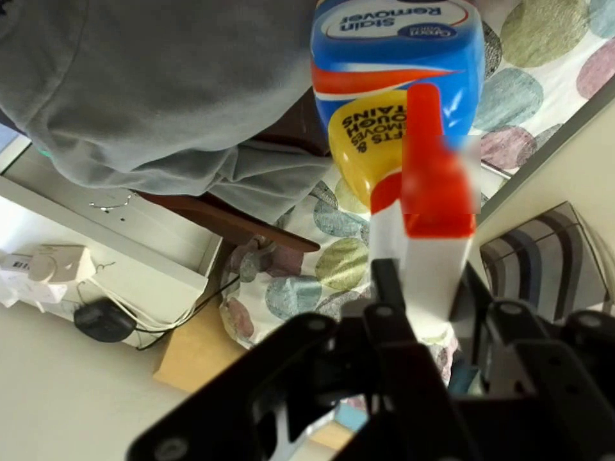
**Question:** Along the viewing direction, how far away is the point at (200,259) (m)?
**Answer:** 1.09 meters

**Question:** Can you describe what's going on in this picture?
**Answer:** A stain remover spray bottle with a blue, yellow and orange label is right in front of a black gripper, with its red and white spray head nearest the camera. Behind it are grey fabric and a white cloth with colourful round spots. Off to the left, a white device with cables and a dark rounded object sit near a pale wall.

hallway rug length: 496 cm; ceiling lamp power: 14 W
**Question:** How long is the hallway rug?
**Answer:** The hallway rug is 496 cm long.

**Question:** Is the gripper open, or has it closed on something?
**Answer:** Closed around the spray bottle's top

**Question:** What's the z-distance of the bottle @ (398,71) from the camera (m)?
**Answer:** 0.21 meters

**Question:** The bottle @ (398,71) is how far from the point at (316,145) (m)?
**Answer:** 0.37 meters

